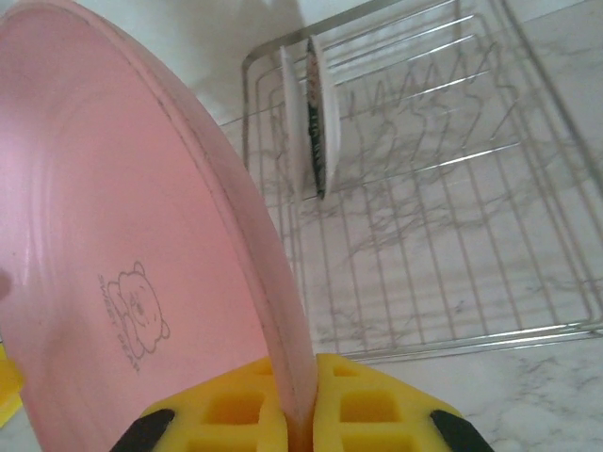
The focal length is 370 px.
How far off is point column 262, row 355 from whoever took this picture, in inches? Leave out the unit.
4.0
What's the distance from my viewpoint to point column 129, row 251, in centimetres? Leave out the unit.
13.6
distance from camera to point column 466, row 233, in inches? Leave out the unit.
16.4
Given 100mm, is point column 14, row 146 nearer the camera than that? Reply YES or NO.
NO
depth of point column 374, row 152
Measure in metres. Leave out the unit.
0.494
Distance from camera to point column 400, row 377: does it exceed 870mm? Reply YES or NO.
NO
